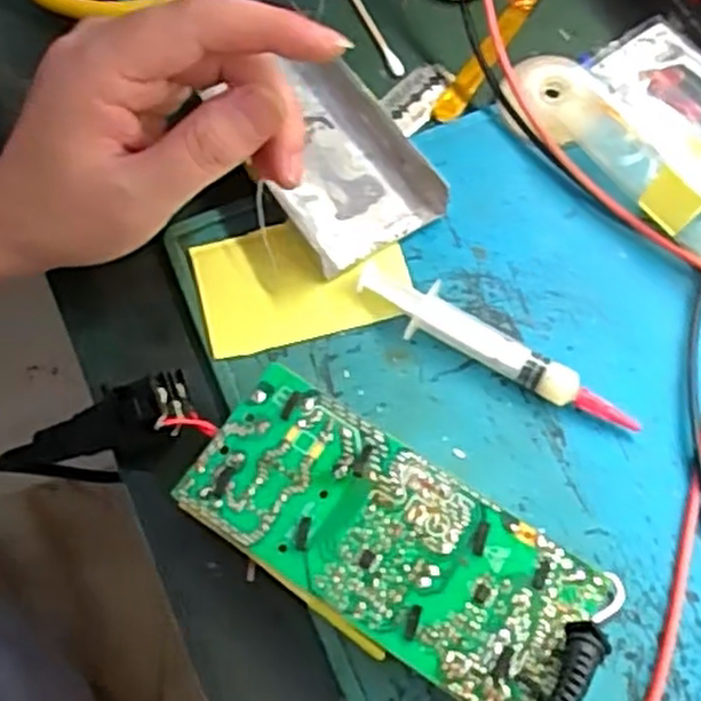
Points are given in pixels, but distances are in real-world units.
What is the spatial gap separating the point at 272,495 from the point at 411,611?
57 millimetres

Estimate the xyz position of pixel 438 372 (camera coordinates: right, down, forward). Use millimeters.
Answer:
(34, 8, 323)

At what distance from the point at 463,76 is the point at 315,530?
0.21m

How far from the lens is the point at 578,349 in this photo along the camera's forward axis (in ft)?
1.07

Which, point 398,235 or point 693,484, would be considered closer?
point 693,484

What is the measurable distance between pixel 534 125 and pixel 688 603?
198mm

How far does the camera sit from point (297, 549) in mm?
278

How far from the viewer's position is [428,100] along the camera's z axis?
1.232 feet

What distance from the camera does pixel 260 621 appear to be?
296mm

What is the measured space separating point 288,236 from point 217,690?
168mm

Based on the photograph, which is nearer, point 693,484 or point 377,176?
point 693,484

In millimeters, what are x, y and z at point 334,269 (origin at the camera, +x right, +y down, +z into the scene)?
(-6, -33, 341)

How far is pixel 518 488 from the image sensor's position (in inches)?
12.07

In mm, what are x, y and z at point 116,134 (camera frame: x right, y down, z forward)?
(-76, -71, 278)

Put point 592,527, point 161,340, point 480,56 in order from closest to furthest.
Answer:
point 592,527
point 161,340
point 480,56

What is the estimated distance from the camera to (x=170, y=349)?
337 millimetres

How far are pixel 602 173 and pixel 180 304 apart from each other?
0.602 ft

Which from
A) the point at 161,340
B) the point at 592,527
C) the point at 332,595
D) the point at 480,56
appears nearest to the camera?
the point at 332,595

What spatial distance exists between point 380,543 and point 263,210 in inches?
5.65

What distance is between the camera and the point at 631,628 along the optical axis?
28.7 cm

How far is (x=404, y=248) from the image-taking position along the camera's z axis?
345mm

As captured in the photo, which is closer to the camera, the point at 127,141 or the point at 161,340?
the point at 127,141

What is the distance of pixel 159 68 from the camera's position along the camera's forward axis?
0.868 feet
